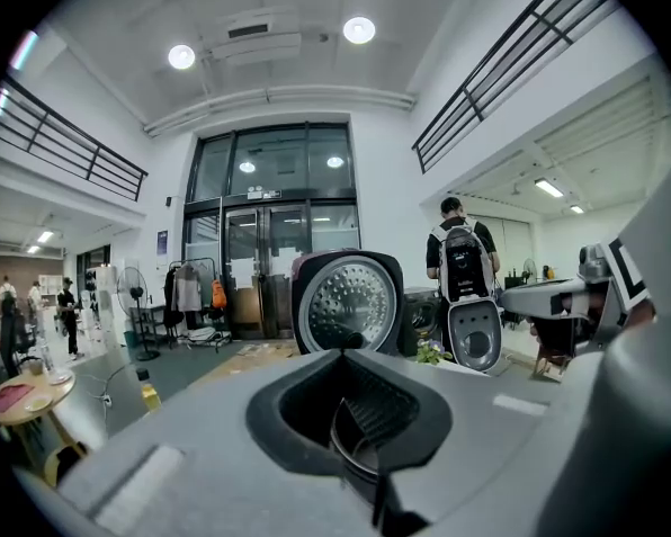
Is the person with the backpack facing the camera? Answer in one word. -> No
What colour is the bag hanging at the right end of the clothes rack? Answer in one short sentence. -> The bag is orange.
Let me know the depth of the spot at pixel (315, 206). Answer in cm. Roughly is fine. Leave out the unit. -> 298
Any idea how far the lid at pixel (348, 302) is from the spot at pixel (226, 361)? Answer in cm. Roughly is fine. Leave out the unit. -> 250
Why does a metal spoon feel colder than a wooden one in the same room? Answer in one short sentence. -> Metal conducts heat away from your hand faster than wood does.
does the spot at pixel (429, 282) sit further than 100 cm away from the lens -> yes
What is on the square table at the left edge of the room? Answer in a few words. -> The table is round, with plates on it.
